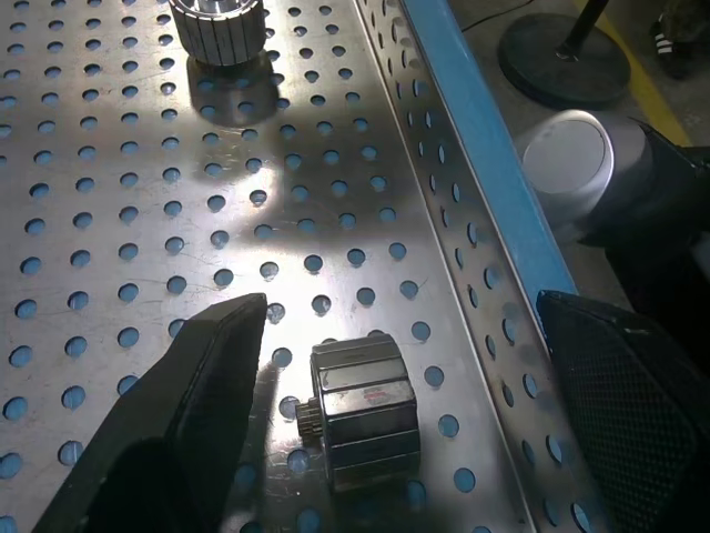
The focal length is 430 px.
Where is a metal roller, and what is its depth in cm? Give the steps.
Location: (220, 32)
Edges: (179, 33), (264, 33)
Size in the image = 264 − 179 = 85 px
Actual size ≈ 3.4 cm
Distance from the camera = focal length × actual size / size in the image = 430 × 3.4 / 85 = 17.2 cm
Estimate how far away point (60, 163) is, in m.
0.153
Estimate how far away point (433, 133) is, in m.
0.145
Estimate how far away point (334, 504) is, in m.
0.116
